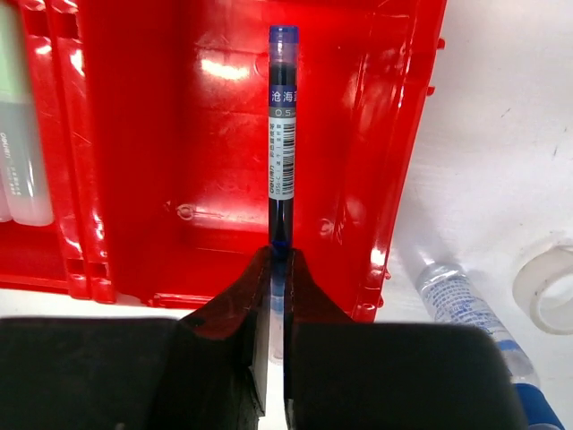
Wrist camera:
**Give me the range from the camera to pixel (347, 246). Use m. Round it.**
Roughly 0.18 meters from the viewpoint.

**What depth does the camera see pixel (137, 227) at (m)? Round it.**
Close to 0.16 meters.

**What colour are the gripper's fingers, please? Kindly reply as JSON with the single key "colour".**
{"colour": "black"}

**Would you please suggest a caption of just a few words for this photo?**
Gripper holding a pen over a tray

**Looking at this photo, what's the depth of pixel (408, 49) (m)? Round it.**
The depth is 0.11 meters.

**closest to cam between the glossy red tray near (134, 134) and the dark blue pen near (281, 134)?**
the dark blue pen

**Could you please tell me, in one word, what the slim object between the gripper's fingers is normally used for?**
Writing

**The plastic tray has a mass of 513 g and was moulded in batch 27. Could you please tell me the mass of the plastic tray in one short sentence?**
The plastic tray has a mass of 513 g.

